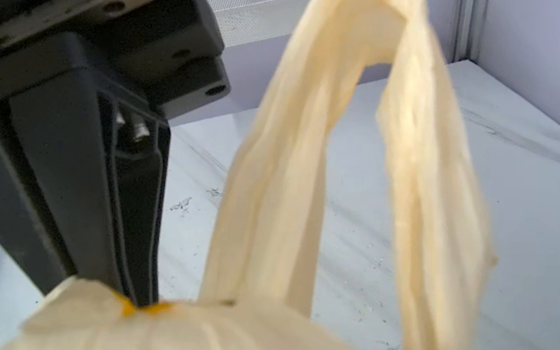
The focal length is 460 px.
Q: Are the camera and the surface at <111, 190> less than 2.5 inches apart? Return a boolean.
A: False
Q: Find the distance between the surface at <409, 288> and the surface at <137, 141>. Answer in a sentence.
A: I'd say 3.6 inches.
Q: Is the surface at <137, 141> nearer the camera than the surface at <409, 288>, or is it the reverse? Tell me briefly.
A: The surface at <409, 288>, by the look of it.
